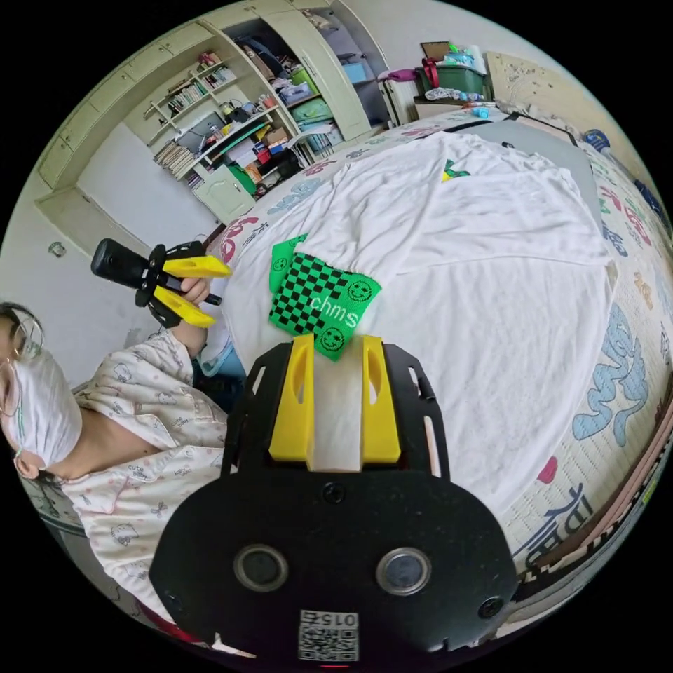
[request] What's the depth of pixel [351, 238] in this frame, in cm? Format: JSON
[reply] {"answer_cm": 30.9}
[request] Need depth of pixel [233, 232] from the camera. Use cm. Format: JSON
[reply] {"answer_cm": 61.3}
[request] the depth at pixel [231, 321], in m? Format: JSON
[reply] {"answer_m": 0.370}
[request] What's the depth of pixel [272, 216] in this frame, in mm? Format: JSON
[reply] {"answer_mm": 523}
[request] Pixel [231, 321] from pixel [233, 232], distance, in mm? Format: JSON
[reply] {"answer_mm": 469}
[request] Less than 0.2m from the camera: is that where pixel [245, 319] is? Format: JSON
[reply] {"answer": false}
